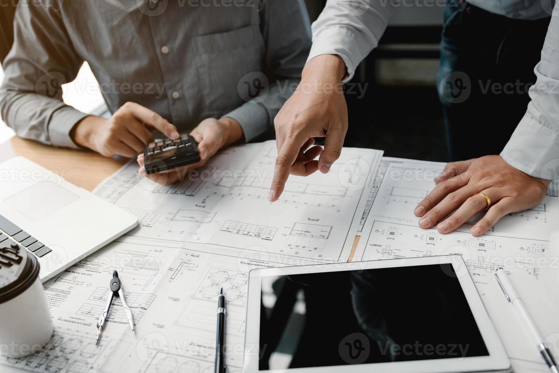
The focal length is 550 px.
Width-wise, the shirt cuff at pixel (338, 47) comes in at 7.5 cm.
Of the pair the shirt cuff at pixel (338, 47) and the drawing compass, the one farther out is the shirt cuff.
The distance between the lens and the floor plan drawing at pixel (247, 206) is 77.0 cm.
